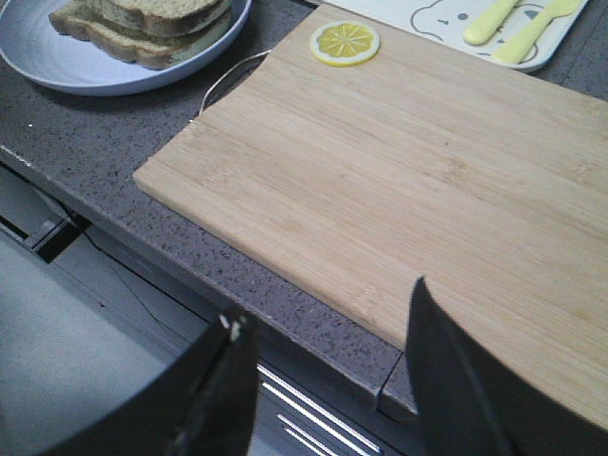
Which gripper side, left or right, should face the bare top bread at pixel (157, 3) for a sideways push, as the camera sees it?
left
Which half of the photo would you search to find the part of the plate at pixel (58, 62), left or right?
left
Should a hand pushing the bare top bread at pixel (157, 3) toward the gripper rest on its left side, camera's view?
yes
